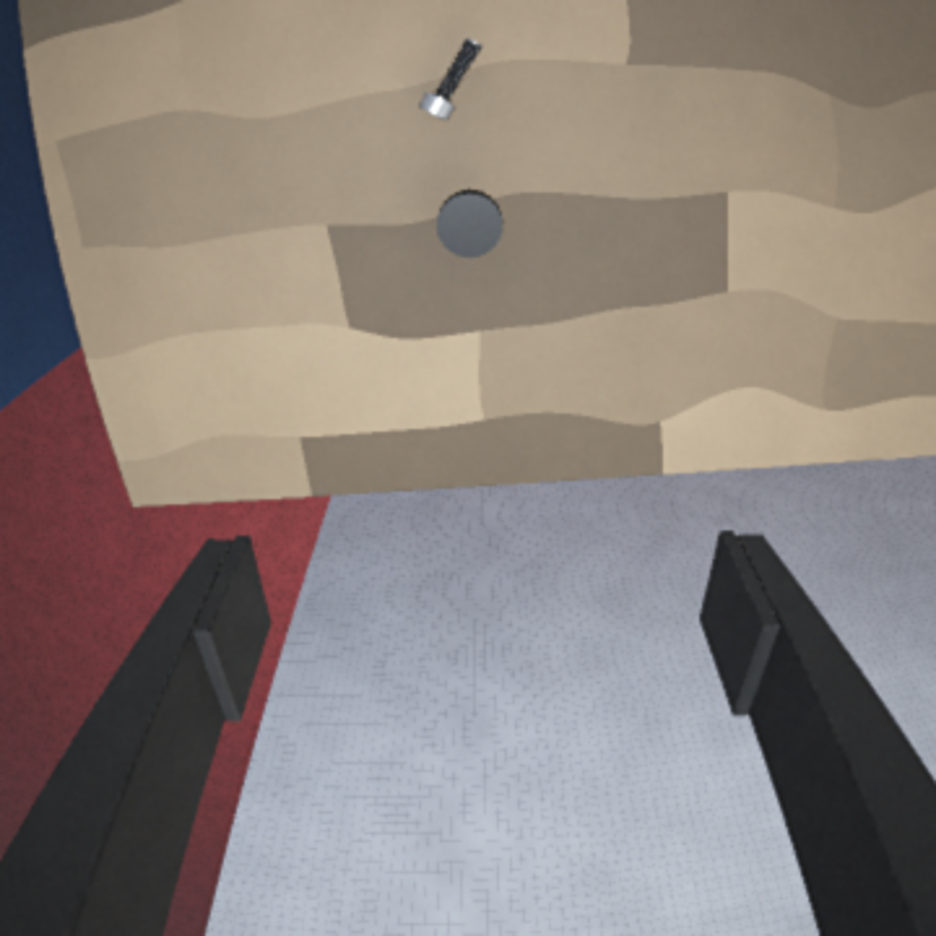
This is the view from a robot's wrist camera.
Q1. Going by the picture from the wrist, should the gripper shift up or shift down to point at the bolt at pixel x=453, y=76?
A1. Up.

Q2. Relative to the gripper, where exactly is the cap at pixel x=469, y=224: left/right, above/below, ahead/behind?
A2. 0.4 cm left / 0.5 cm up / 24.1 cm forward.

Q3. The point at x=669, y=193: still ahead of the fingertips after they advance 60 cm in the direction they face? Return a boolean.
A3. False

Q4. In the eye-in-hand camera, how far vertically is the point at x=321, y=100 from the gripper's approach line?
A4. 6.5 cm up.

